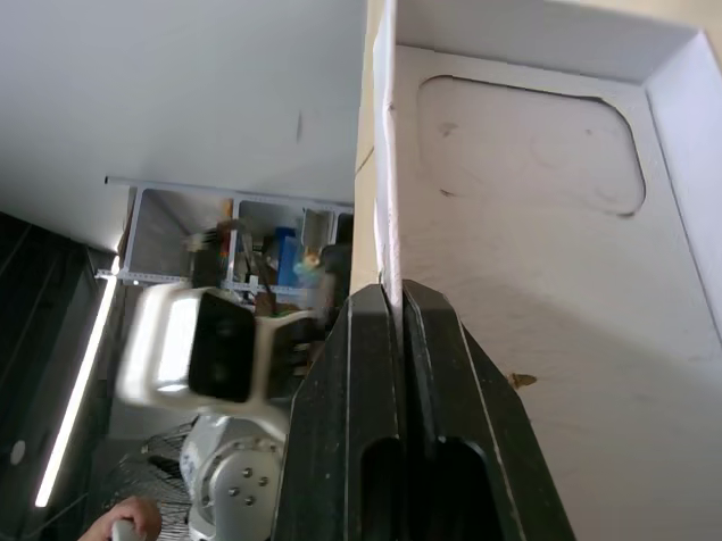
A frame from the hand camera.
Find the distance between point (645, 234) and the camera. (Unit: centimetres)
13.1 cm
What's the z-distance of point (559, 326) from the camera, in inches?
4.6 in
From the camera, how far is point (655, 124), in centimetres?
14.8 cm
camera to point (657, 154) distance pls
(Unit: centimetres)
14.4 cm
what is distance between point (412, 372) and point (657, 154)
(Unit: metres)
0.128 m
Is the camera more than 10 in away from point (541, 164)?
No
